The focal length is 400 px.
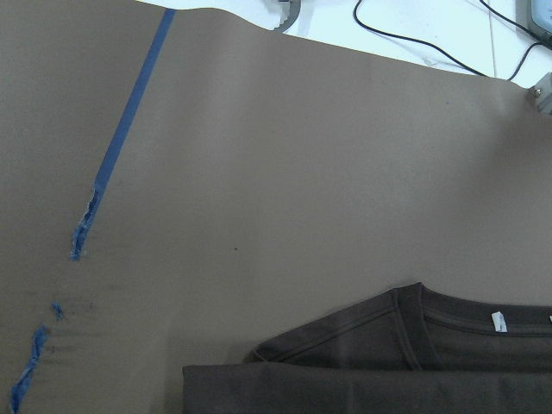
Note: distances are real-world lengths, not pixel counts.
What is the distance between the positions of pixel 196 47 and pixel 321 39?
23.0cm

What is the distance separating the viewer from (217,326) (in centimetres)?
27.6

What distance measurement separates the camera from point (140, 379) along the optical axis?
257mm

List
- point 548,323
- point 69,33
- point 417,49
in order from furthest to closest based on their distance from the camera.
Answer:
point 417,49
point 69,33
point 548,323

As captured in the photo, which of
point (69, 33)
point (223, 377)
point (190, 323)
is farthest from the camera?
point (69, 33)

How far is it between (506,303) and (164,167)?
0.288 metres

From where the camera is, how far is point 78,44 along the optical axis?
0.358 metres

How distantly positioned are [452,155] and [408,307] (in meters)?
0.149

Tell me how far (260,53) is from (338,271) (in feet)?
0.718

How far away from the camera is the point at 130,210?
301 mm

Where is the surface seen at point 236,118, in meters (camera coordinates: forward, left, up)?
(0.347, 0.034, 0.078)

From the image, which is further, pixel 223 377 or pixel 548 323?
pixel 548 323

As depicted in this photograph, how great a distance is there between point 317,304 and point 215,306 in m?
0.074

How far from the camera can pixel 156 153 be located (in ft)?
1.061

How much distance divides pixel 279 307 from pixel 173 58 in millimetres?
241

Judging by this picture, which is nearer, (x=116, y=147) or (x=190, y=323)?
(x=190, y=323)

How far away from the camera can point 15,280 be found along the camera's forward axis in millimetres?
271

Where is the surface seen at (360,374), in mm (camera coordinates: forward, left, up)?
(274, -58, -113)

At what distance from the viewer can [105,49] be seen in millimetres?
359

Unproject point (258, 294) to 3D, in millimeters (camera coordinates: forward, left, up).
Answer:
(288, 13, -61)

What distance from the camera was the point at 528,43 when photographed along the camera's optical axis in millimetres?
589

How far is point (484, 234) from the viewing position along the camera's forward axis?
33.2 cm

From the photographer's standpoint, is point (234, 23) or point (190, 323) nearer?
point (190, 323)
